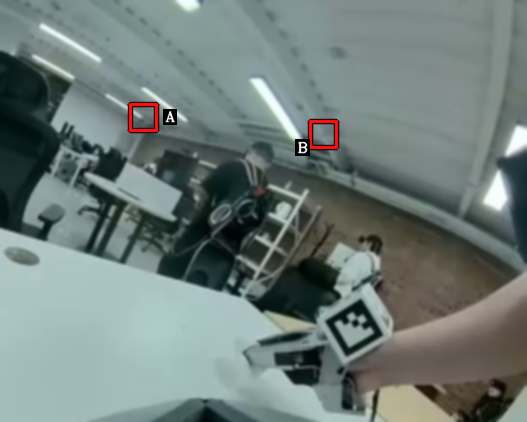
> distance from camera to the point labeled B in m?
3.83
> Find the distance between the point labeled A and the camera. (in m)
5.25
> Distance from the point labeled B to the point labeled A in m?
3.76
